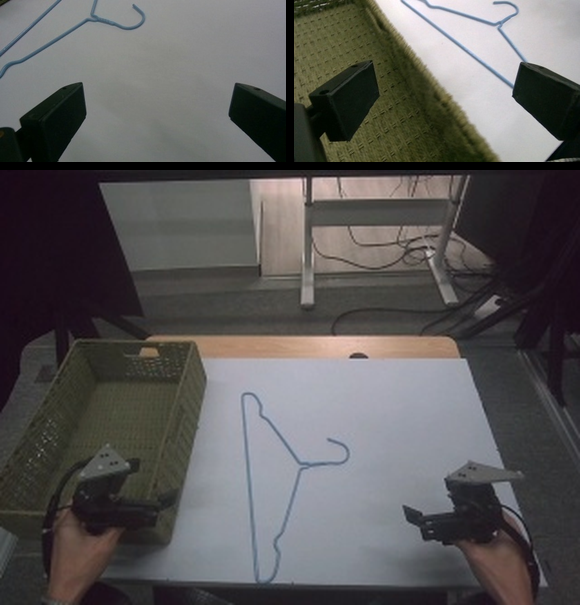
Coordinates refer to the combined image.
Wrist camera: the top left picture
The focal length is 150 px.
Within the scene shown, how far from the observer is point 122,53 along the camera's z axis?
220mm

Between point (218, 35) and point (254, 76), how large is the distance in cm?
7.6

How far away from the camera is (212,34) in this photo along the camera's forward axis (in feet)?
0.716

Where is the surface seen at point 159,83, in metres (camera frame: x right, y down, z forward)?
(0.022, 0.004, 0.190)

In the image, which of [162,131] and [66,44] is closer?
[162,131]

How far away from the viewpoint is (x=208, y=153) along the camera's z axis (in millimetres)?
147

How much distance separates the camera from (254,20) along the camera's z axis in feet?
0.728

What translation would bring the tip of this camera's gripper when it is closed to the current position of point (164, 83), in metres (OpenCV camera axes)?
(0.019, -0.002, 0.077)

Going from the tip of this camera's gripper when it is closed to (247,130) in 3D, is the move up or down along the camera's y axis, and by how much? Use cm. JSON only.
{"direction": "down", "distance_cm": 2.1}

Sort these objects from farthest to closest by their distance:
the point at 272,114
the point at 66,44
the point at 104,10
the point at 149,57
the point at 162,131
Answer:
1. the point at 104,10
2. the point at 66,44
3. the point at 149,57
4. the point at 162,131
5. the point at 272,114

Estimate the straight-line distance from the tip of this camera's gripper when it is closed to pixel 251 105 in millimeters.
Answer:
60

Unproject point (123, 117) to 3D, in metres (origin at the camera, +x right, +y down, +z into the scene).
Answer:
(-0.022, 0.044, 0.174)

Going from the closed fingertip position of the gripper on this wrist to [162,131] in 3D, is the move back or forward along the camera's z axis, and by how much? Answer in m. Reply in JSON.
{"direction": "forward", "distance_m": 0.050}

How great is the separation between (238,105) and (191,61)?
0.399 ft

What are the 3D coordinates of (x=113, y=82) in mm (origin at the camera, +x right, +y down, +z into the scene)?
(-39, 3, 198)

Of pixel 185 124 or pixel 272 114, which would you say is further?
pixel 185 124

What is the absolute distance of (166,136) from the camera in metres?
0.159

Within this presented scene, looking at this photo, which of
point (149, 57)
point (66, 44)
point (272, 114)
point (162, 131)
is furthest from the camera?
point (66, 44)

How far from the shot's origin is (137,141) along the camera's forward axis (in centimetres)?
16.0

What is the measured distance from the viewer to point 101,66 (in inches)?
8.37

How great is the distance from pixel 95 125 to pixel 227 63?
7.27 inches

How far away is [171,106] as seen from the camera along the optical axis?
17.4 cm

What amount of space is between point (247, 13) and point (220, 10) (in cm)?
4.0

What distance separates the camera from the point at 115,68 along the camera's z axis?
0.683 feet

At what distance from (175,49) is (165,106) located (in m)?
0.088

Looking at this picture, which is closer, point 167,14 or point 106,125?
point 106,125

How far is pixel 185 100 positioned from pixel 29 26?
30.5 cm
